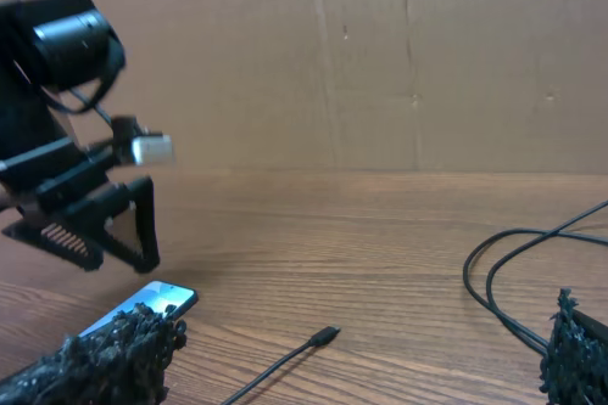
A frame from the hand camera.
Does the smartphone near (162,294) sit on the left-hand side of the gripper in this picture?
(A) Yes
(B) No
A
How much farther forward along the approach axis is the smartphone near (162,294) than the fingertips?
(A) 0.265m
(B) 0.175m
A
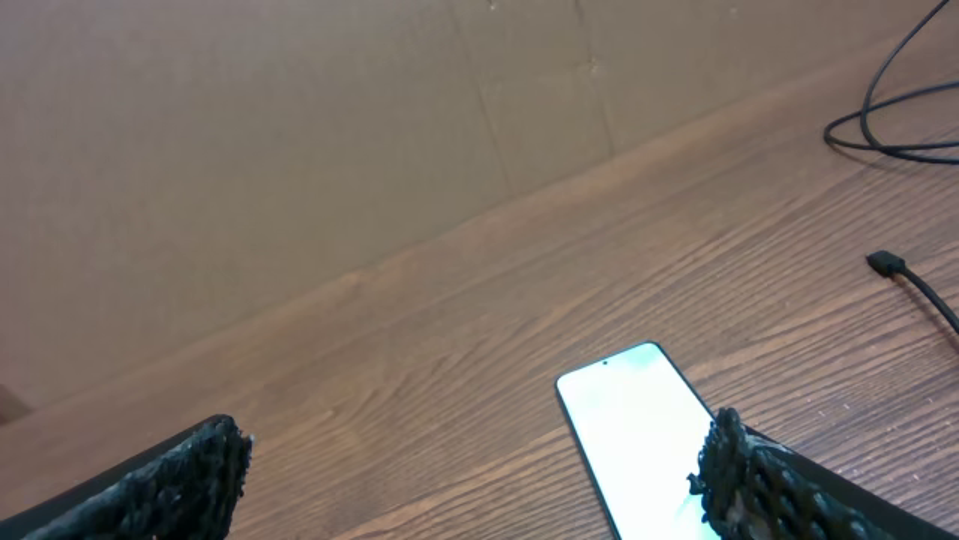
Does the smartphone near (637,413) sit on the left-hand side of the gripper in this picture?
(A) Yes
(B) No
B
How much farther forward along the approach axis is the smartphone near (637,413) than the fingertips?
(A) 0.417m
(B) 0.681m
(C) 0.255m
(D) 0.156m
D
